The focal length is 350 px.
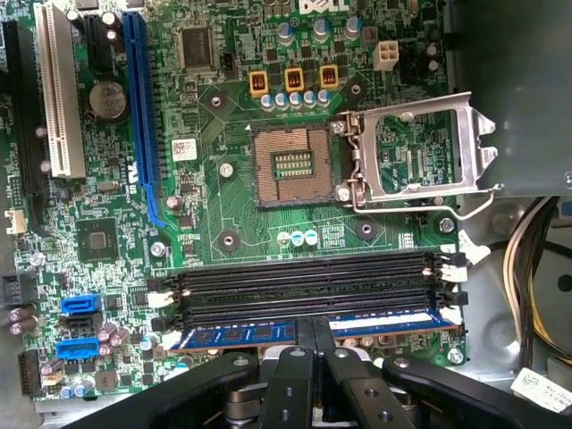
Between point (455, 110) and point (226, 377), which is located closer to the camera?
point (226, 377)

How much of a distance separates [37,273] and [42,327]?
0.100 ft

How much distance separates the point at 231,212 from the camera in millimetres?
190

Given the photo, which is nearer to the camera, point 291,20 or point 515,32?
point 515,32

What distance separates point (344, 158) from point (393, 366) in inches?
4.45

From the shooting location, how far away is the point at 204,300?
18.8 centimetres

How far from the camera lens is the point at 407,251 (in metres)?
0.187

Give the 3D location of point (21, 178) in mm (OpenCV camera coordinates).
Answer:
(-137, -21, 181)

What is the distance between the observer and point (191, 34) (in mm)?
186

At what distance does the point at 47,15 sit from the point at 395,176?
0.194m

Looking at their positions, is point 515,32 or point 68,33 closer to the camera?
point 515,32

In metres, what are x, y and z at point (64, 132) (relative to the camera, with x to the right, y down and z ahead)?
(-0.111, -0.043, 0.175)

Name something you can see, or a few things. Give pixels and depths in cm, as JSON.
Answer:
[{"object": "empty processor socket", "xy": [290, 164], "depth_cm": 18.8}, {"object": "ram", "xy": [240, 334], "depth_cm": 17.5}, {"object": "end clips", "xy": [450, 315], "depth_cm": 17.3}]

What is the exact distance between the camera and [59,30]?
0.176 metres

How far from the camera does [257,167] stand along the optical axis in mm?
188

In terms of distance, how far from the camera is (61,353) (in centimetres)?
19.0

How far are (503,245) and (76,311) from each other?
0.233 metres

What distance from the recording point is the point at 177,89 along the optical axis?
7.41 inches
